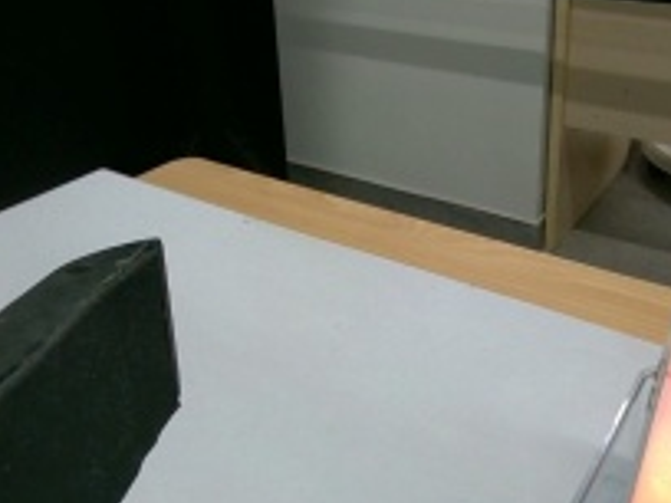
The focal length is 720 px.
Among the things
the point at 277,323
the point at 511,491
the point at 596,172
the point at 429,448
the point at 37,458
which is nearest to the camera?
the point at 37,458

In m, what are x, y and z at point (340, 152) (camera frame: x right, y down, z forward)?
(0.019, -0.260, 1.882)

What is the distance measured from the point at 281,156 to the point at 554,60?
659mm

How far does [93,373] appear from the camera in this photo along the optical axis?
0.080 meters

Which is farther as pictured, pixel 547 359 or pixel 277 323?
pixel 277 323

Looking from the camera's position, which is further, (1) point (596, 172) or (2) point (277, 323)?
(1) point (596, 172)

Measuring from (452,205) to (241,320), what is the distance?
1.330m

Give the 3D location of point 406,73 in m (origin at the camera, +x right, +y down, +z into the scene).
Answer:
(0.167, -0.413, 1.637)

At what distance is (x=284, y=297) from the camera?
0.500 meters

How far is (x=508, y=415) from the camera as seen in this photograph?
0.380m

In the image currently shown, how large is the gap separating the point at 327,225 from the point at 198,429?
264 mm

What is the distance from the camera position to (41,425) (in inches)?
2.84

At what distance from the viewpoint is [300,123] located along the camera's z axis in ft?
6.290

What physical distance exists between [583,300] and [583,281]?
2.5cm

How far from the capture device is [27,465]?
7.0cm

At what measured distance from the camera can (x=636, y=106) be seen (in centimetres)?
137.1

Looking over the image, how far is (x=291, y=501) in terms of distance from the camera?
0.350 meters

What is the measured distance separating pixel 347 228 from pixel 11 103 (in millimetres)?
1031

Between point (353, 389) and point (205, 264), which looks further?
point (205, 264)

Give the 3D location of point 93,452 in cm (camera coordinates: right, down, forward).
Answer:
(-2.5, 2.1, 8.1)

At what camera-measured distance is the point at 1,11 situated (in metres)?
1.360

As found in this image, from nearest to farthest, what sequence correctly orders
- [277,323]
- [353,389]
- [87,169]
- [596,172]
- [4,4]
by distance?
[353,389]
[277,323]
[4,4]
[87,169]
[596,172]

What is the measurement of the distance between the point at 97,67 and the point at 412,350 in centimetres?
128.3
